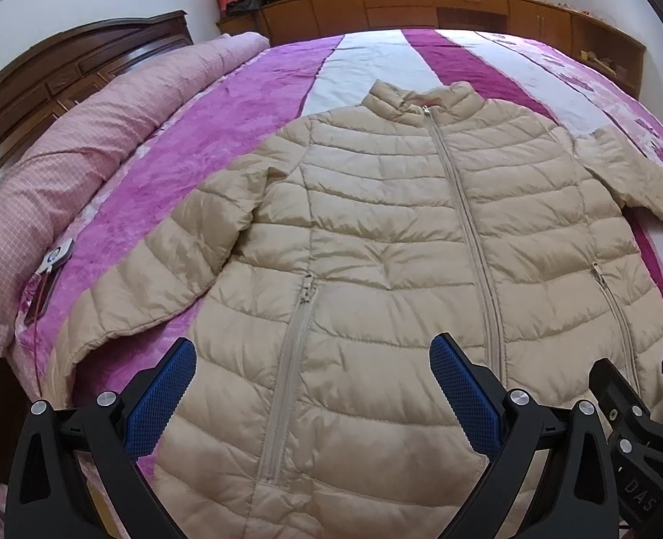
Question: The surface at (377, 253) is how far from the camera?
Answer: About 8.7 inches

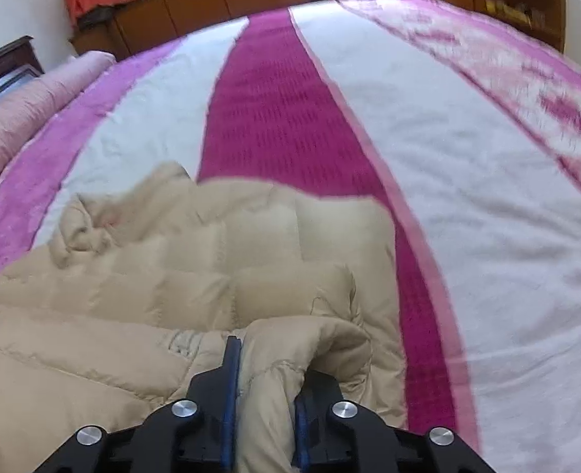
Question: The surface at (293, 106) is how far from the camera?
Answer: About 15.6 inches

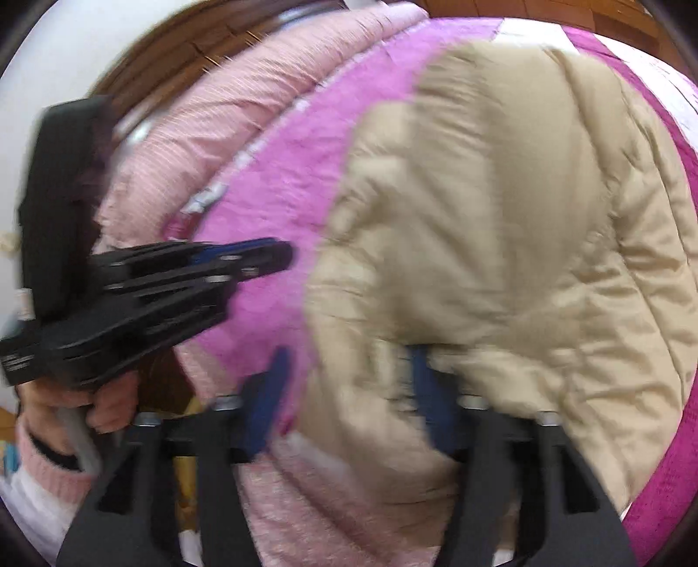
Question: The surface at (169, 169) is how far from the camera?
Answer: About 18.9 inches

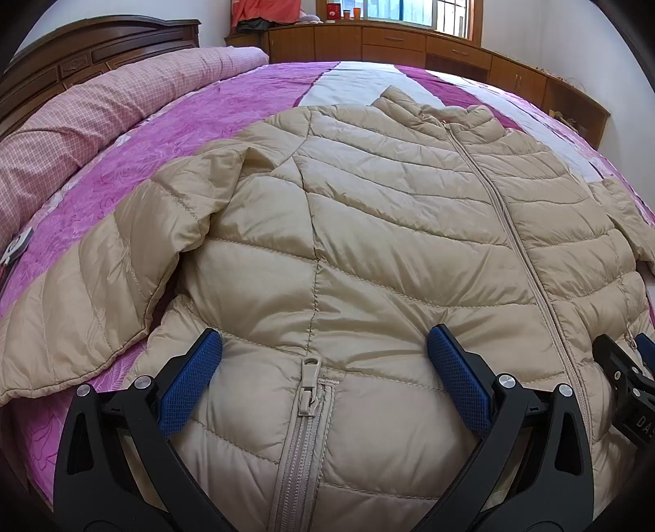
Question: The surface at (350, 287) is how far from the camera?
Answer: About 4.3 inches

